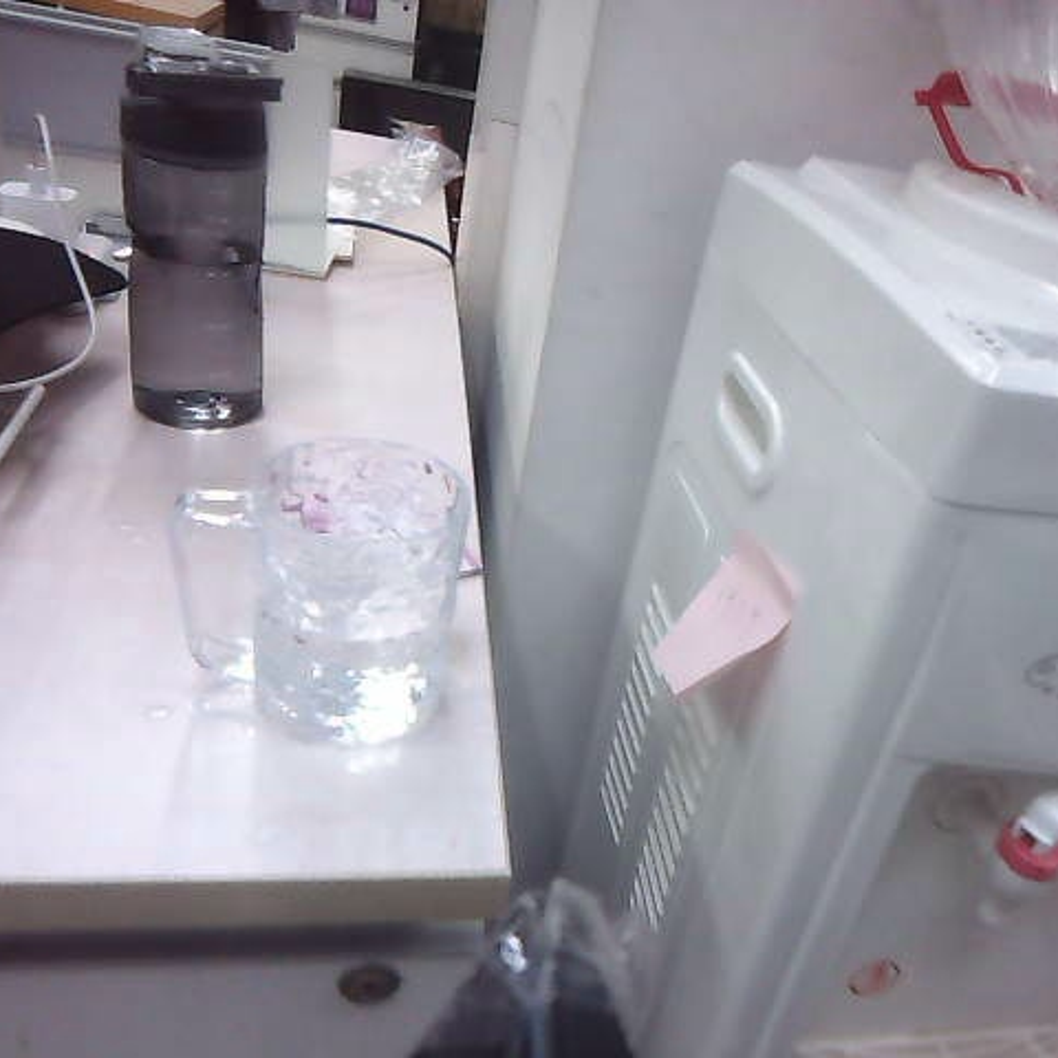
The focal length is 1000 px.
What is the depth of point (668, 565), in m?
0.56
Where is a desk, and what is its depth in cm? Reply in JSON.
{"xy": [177, 818], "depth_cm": 34.9}
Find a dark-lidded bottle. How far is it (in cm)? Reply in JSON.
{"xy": [199, 245], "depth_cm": 53.3}
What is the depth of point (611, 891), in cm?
63.2
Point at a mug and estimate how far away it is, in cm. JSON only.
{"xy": [355, 587], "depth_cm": 36.0}
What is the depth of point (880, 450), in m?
0.34
